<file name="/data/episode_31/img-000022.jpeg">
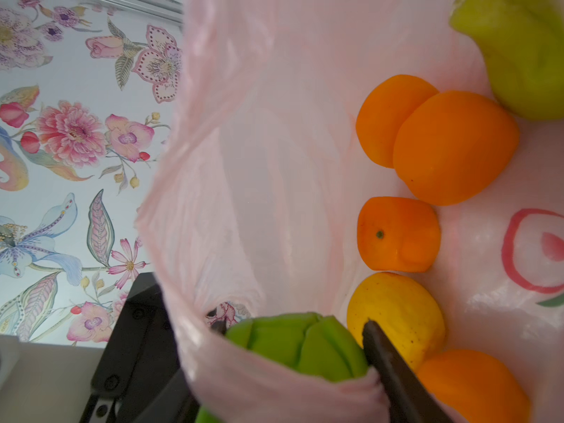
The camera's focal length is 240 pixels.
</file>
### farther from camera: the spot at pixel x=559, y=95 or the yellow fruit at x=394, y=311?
yellow fruit at x=394, y=311

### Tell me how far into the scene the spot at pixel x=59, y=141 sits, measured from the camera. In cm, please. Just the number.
53.3

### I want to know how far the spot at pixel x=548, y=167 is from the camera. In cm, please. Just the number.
13.7

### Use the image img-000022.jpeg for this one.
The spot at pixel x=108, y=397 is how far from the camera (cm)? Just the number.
15.2

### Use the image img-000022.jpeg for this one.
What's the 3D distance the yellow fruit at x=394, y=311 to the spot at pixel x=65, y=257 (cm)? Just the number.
67.3

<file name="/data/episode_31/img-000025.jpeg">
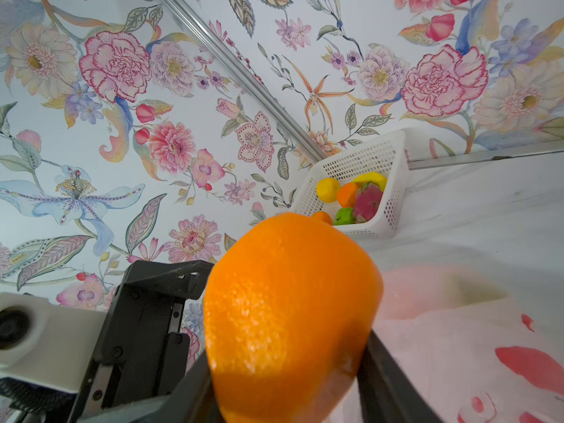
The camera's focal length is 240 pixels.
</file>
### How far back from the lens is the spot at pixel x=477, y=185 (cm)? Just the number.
43.5

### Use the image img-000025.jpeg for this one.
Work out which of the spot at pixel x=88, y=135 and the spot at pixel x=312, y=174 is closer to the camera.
spot at pixel x=88, y=135

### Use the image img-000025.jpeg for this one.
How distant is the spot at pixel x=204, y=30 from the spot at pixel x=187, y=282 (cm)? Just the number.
71.6

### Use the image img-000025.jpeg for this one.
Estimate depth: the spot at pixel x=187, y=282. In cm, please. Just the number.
20.2

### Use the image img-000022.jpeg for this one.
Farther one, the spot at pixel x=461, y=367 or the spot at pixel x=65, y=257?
spot at pixel x=65, y=257

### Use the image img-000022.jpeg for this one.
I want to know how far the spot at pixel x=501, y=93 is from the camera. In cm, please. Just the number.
13.3

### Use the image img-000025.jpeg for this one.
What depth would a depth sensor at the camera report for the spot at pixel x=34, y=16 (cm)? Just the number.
52.8

